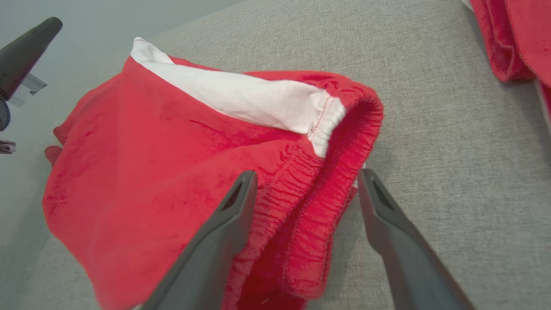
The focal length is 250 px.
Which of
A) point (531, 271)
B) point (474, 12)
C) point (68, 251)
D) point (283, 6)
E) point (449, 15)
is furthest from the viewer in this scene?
point (283, 6)

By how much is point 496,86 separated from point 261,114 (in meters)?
0.133

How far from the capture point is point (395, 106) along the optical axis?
150 mm

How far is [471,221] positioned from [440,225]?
1.4 cm

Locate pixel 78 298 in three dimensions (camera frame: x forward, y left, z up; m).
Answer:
(0.188, 0.143, -0.105)

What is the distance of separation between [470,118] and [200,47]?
10.38 inches

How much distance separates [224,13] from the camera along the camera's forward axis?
1.059 ft

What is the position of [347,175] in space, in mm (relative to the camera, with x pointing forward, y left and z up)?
(111, -32, -9)

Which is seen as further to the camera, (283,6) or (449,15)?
(283,6)

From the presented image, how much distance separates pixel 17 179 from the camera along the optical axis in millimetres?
314

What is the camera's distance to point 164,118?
0.622 feet

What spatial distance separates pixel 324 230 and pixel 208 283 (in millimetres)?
54

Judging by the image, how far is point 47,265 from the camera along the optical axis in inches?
8.62

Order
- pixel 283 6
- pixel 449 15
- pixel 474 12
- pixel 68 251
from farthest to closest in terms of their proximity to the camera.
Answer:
pixel 283 6 > pixel 68 251 > pixel 449 15 > pixel 474 12

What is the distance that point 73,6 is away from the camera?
660mm

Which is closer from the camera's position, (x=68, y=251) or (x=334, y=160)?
(x=334, y=160)

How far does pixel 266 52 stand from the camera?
0.747ft

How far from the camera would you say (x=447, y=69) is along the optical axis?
14.8cm

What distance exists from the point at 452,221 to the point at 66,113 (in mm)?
430

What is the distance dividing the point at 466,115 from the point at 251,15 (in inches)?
9.65

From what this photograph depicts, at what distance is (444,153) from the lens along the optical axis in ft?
0.415

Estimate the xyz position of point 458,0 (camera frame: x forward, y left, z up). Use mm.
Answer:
(172, -134, 114)
